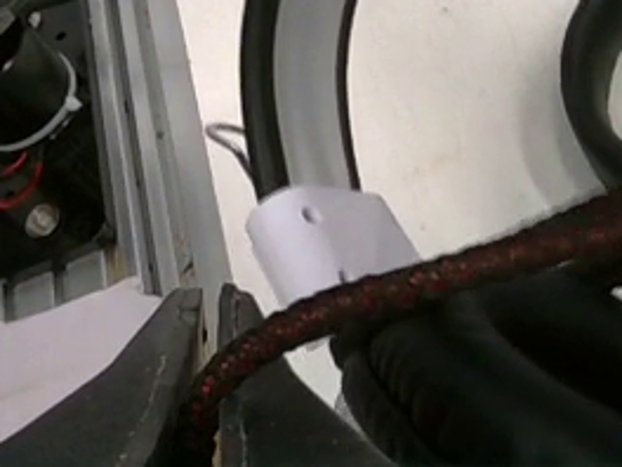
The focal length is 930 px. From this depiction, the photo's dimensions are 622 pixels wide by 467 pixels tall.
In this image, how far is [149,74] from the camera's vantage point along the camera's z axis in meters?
0.522

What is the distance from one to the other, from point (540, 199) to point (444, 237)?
4.2cm

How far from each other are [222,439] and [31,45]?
41.0cm

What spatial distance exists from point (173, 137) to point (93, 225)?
0.224 feet

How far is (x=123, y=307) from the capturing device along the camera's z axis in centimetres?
43.5

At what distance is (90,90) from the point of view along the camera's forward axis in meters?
0.506

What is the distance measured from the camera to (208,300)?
42.4 cm

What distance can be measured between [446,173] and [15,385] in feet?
0.739

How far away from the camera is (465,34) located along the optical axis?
0.440m

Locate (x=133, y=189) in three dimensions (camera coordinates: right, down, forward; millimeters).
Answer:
(-93, -23, 478)

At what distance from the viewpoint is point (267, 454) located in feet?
0.268

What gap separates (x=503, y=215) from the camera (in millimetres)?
388

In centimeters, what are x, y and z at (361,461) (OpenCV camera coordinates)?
(0.4, 2.0, 8.0)

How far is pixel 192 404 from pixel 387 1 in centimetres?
39.8

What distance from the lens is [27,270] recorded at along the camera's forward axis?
46.7cm

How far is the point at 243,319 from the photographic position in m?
0.124

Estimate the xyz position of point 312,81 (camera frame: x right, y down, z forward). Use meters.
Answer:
(0.000, -0.034, 0.209)
